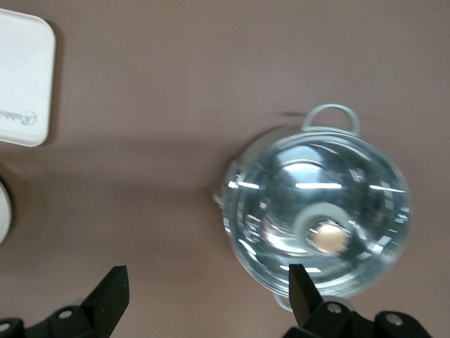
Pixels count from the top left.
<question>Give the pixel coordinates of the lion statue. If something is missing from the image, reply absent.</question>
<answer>absent</answer>
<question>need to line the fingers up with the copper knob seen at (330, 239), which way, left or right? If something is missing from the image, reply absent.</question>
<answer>Right.</answer>
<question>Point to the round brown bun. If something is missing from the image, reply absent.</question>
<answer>absent</answer>
